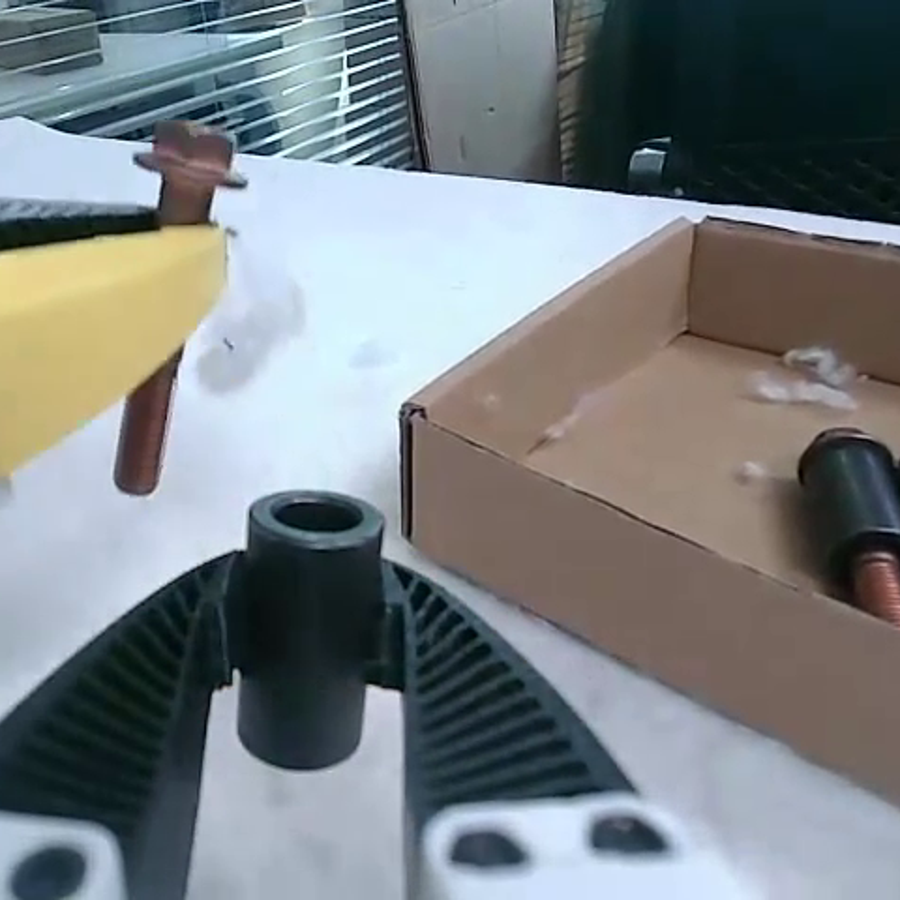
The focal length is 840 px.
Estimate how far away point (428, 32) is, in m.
1.023
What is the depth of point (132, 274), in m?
0.124
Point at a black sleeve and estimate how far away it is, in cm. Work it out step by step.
Position in the image: (312, 565)
Edges: (306, 490), (306, 769)
Span in the image = 769 - 490 = 279 px
Physical span: about 4.1 cm
Distance = focal length * physical span / span in the image = 840 * 4.1 / 279 = 12.3 cm
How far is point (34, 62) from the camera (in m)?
0.953
